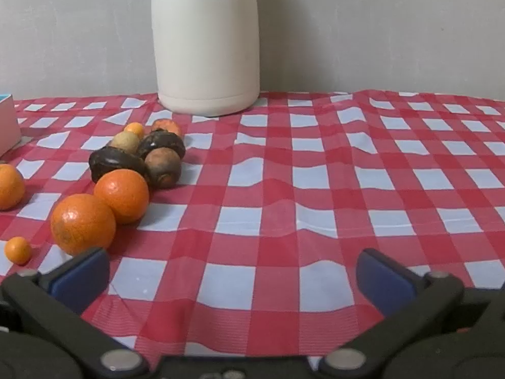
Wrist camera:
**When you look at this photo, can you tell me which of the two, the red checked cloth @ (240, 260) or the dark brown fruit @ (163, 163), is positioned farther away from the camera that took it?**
The dark brown fruit.

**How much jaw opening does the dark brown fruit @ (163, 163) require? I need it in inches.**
Approx. 1.1 inches.

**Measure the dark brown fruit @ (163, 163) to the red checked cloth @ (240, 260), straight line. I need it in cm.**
Approx. 10.8 centimetres.

